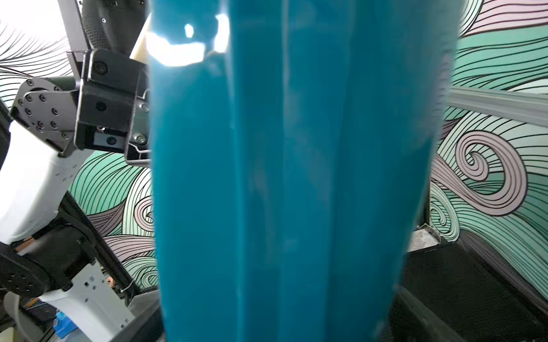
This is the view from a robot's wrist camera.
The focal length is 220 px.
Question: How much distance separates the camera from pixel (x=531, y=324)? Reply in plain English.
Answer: From the viewpoint of this photo, pixel (x=531, y=324) is 36.5 cm away.

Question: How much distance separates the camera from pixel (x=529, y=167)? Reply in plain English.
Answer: From the viewpoint of this photo, pixel (x=529, y=167) is 35.5 cm away.

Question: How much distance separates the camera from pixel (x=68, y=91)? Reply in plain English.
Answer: From the viewpoint of this photo, pixel (x=68, y=91) is 21.2 cm away.

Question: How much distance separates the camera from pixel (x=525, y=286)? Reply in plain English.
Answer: From the viewpoint of this photo, pixel (x=525, y=286) is 40.0 cm away.

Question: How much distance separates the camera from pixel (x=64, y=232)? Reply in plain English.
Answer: From the viewpoint of this photo, pixel (x=64, y=232) is 36.2 cm away.

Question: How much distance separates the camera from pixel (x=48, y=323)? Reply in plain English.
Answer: From the viewpoint of this photo, pixel (x=48, y=323) is 73.8 cm away.

